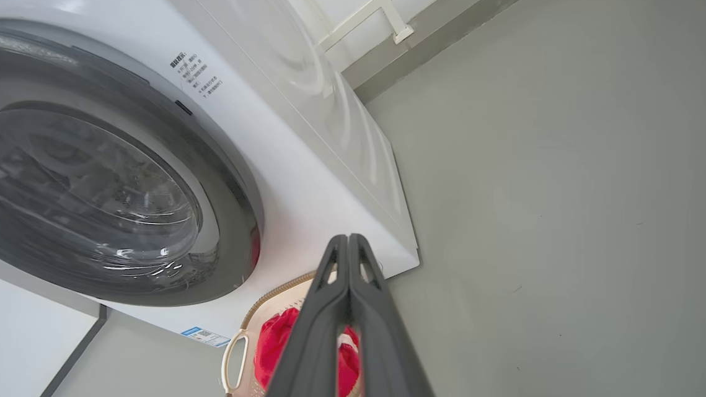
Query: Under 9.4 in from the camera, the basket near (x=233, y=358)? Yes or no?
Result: No
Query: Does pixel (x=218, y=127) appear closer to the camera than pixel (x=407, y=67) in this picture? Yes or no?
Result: Yes
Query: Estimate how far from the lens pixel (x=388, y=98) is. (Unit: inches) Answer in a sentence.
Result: From the look of it, pixel (x=388, y=98) is 45.5 in from the camera.
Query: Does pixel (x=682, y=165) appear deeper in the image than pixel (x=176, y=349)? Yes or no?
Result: No
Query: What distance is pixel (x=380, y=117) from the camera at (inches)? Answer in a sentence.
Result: Pixel (x=380, y=117) appears at a camera distance of 43.0 in.
